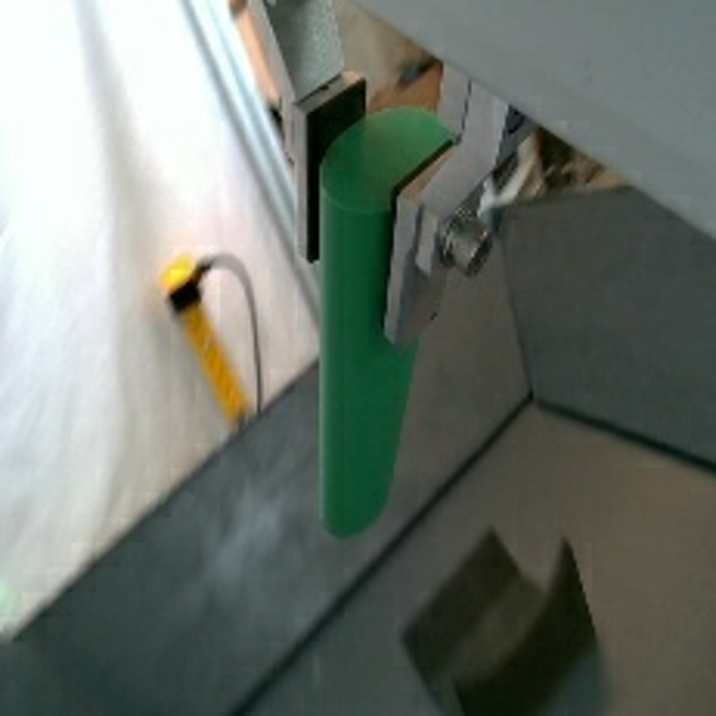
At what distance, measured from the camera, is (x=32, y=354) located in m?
0.584

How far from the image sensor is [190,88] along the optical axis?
2.082 feet

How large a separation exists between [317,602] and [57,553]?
35.7 centimetres

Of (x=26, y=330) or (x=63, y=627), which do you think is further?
(x=26, y=330)

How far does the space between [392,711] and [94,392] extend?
0.469 metres

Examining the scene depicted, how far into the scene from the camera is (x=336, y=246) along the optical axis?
5.17 inches

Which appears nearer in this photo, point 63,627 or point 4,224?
point 63,627

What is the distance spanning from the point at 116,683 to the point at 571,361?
59.2cm

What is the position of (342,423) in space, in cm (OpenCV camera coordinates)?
(-0.6, 1.8, 17.4)

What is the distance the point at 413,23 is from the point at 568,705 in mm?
400

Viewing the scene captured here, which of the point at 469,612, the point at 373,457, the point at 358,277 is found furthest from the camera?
the point at 469,612

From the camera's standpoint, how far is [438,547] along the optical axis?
544mm

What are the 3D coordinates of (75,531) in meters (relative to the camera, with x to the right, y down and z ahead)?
(-0.374, 0.173, 0.619)

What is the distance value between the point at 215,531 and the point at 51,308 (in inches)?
11.66

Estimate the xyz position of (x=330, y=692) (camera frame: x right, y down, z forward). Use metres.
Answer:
(-0.028, 0.250, 0.473)

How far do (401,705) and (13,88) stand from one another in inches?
25.93

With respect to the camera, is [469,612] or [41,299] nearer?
[469,612]

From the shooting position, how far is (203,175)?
655 millimetres

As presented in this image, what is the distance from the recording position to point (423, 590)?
1.672ft

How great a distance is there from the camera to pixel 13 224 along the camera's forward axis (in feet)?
1.851

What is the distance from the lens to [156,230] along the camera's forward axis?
63.8 centimetres

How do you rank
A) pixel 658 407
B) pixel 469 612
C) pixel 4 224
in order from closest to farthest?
pixel 469 612
pixel 658 407
pixel 4 224

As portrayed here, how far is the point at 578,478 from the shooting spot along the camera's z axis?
0.516m
